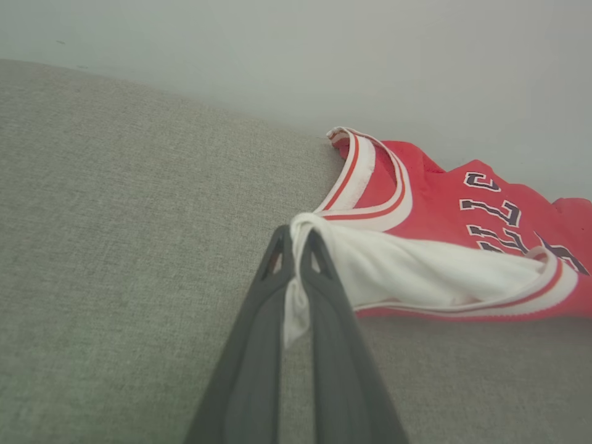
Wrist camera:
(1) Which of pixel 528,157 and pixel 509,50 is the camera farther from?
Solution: That would be pixel 528,157.
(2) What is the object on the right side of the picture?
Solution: It is a red sports jersey with white trim.
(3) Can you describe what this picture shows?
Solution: A dark gripper holds the white edge of a red jersey with black-and-white lettering, which lies on a grey fabric surface in front of a pale background.
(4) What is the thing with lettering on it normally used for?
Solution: Wearing, often for sports
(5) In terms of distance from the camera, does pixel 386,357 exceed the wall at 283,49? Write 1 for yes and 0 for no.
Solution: 0
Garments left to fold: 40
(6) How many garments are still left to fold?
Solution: 40 garments
